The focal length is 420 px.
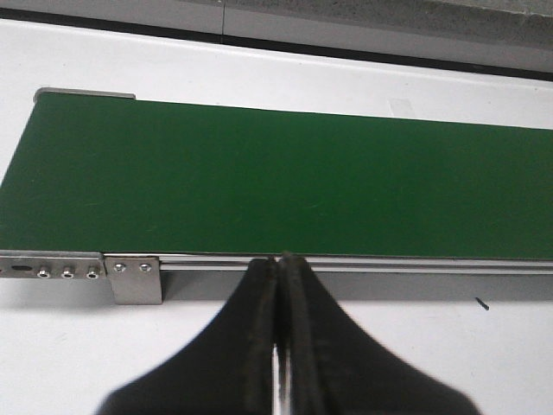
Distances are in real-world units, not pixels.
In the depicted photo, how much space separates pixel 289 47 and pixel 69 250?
0.404 meters

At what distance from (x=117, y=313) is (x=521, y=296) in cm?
34.5

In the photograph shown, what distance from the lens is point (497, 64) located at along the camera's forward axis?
60.5cm

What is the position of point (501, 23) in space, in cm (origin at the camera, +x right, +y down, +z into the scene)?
(28.2, -20.6, 53.7)

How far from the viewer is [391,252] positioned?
12.05 inches

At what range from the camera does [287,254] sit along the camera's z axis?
292mm

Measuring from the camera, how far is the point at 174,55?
0.521 metres

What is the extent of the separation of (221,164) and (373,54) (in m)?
0.347

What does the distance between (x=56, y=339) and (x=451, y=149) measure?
0.355m

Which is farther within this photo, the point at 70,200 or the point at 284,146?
the point at 284,146

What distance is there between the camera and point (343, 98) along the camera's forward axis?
52.1cm

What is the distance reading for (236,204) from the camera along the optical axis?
12.28 inches

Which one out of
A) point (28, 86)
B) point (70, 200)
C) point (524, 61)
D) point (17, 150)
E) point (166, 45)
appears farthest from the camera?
point (524, 61)

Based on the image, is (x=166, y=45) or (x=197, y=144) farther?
(x=166, y=45)

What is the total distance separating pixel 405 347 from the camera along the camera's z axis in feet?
1.101

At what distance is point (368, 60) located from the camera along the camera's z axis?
58.3 centimetres

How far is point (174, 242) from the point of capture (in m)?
0.284

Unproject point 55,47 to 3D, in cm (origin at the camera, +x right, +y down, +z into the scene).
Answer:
(-25.7, -16.4, 49.5)

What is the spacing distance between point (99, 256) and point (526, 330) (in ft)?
1.132

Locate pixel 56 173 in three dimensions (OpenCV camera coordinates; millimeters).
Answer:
(-158, -11, 305)

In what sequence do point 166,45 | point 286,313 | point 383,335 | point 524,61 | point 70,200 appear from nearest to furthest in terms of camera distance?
1. point 286,313
2. point 70,200
3. point 383,335
4. point 166,45
5. point 524,61

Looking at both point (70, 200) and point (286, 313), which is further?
point (70, 200)

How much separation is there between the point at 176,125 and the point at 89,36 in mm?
255
